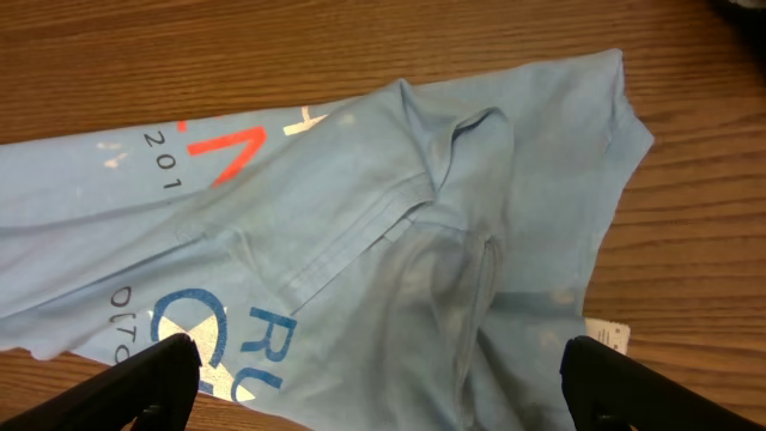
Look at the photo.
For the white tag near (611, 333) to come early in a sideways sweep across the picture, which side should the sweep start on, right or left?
Right.

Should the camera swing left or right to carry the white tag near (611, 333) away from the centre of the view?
Left.

